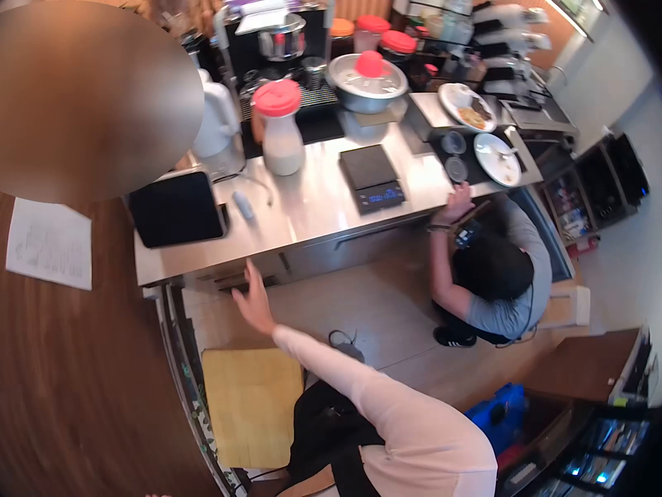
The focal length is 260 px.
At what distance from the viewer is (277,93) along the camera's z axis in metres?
0.41

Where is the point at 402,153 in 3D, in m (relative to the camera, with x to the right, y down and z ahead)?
(0.222, -0.287, 0.722)

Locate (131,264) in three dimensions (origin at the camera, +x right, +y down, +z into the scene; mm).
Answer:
(-634, 52, 629)

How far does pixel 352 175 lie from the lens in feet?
2.10

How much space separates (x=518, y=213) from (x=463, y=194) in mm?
323

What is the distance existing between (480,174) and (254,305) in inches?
31.58

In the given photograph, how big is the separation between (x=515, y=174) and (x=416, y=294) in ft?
2.79

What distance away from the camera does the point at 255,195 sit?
0.76 m

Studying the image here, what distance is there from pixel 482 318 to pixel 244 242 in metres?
0.79

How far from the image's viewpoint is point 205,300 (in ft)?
4.03

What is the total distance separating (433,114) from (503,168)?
0.34m

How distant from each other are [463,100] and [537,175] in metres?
0.49

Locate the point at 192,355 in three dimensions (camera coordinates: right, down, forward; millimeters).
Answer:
(-613, 489, 951)

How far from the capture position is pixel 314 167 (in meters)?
1.08

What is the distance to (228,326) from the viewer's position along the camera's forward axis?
124.4 cm

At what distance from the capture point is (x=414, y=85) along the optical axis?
75.8cm

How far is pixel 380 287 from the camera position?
1.35 meters

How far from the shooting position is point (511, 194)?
883mm
